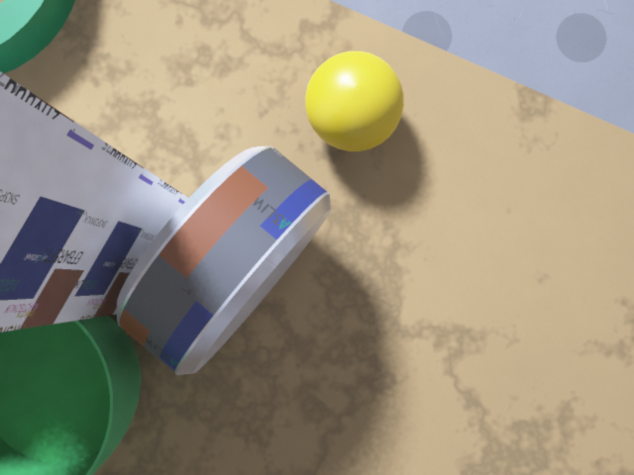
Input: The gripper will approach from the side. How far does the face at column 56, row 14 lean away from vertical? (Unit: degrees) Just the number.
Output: 0
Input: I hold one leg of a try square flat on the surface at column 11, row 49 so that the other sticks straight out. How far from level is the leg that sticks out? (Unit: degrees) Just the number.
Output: 0
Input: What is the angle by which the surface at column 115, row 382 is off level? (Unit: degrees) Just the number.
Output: 89
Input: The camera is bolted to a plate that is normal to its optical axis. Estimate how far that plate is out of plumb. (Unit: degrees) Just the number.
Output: 86
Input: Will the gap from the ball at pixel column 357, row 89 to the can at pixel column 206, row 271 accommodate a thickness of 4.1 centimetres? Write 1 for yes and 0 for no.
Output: 0
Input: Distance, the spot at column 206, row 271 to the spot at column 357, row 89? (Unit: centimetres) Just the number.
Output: 9.6
